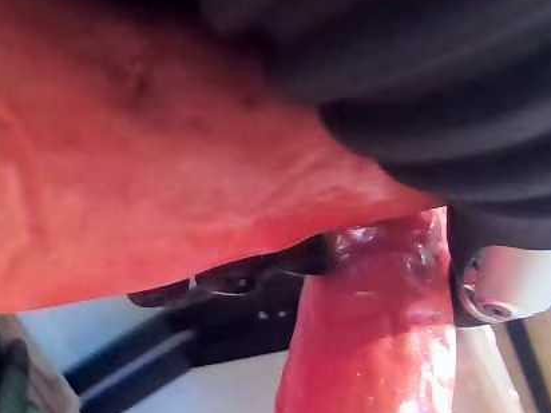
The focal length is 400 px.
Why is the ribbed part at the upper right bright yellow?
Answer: The ribbed part at the upper right is actually black or dark grey, not yellow.
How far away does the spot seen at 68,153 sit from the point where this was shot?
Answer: It's 8.1 centimetres away.
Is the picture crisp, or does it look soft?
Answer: Soft and somewhat blurry
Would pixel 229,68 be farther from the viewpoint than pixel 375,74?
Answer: Yes.
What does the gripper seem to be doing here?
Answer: Handling a shiny reddish object
